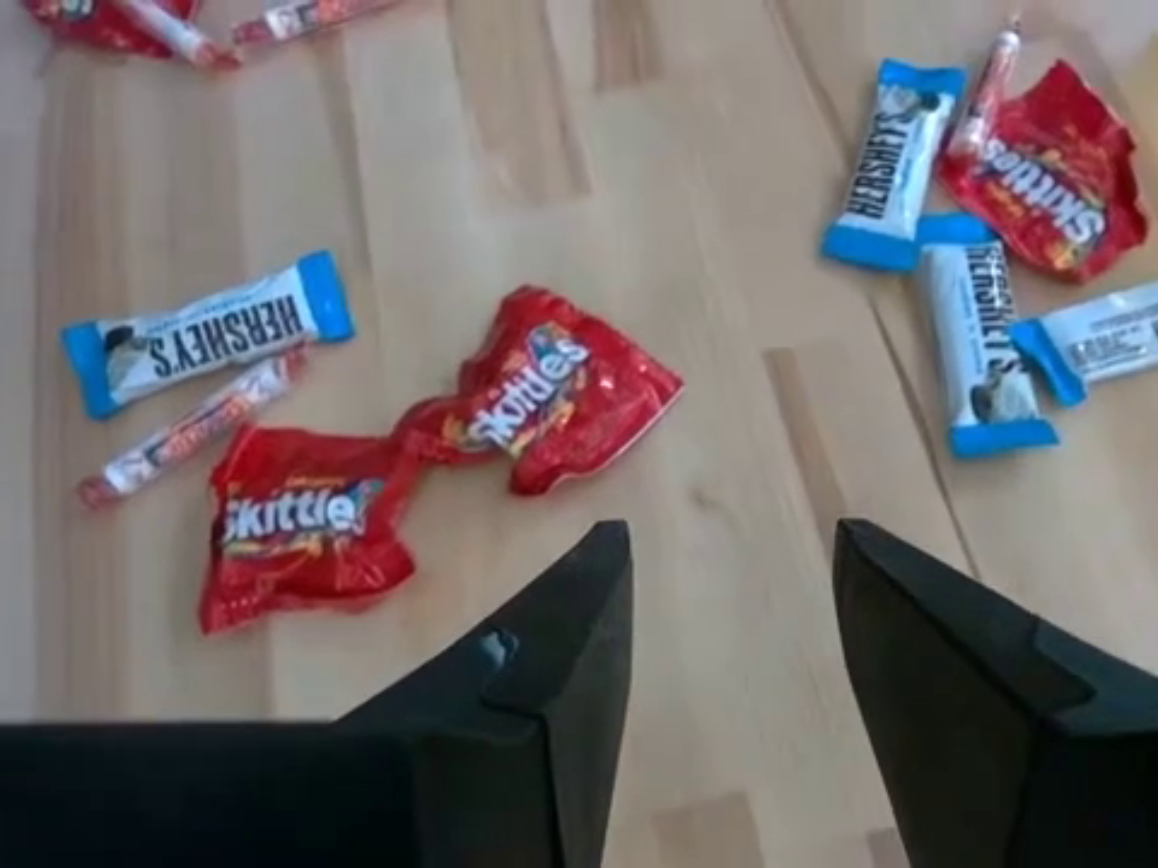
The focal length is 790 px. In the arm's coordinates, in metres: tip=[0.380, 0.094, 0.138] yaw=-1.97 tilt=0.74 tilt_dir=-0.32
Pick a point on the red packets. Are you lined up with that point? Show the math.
Red packets: pixel (544, 382)
Where the gripper would land if lowered vertically: (743, 661)
Gap right in the picture ≈ -0.063 m
Gap up in the picture ≈ 0.087 m
Picture right, in the arm's axes = (cos(yaw), sin(yaw)) = (cos(-1.97), sin(-1.97)) = (-0.389, -0.921)
Picture up, in the arm's axes = (-sin(yaw), cos(yaw)) = (0.921, -0.389)
Move = gap right · picture right + gap up · picture up = -0.063 · (-0.389, -0.921) + 0.087 · (0.921, -0.389) = (0.105, 0.024) m
New position = tip + move = (0.380, 0.094) + (0.105, 0.024) = (0.485, 0.118) m
Length of the move = √(0.105² + 0.024²) = 0.108 m
Lined up (within 0.02 m)? 0.108 ≥ 0.02, so no
